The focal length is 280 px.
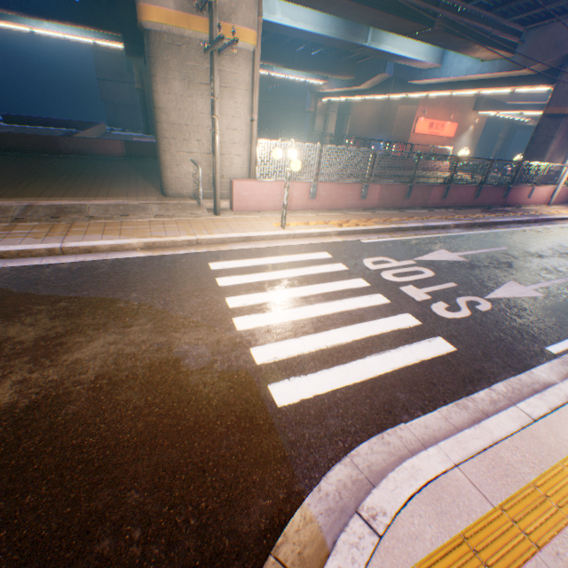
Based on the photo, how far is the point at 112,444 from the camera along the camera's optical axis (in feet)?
9.26

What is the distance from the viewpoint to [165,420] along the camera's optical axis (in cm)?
310

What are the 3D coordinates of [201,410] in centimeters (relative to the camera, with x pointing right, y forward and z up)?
(-94, 324, -144)

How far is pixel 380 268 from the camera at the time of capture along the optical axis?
7.19 m

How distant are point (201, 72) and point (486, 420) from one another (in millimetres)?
10653

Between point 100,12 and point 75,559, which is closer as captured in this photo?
point 75,559

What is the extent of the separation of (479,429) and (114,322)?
5.06 metres

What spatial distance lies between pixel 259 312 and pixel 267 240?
11.5ft

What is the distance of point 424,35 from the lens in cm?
1581

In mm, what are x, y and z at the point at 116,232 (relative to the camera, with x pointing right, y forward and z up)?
(-4183, 7102, 1298)

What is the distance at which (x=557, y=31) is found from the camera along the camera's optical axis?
15789 millimetres

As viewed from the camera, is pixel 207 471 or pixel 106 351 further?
pixel 106 351

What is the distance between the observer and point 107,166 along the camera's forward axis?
13.9 metres

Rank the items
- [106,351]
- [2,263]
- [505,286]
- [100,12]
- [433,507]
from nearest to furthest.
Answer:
[433,507], [106,351], [2,263], [505,286], [100,12]

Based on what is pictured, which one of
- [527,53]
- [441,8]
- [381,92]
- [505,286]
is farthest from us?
[381,92]

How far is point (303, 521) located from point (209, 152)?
10086mm

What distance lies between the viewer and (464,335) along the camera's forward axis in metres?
5.01

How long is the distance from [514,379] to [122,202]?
1006cm

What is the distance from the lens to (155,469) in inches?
105

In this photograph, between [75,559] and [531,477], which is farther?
[531,477]

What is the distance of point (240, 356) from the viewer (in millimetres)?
4039

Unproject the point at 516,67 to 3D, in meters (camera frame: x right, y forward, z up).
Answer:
(14.45, 17.69, 13.46)

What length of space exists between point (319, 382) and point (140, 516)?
89.4 inches
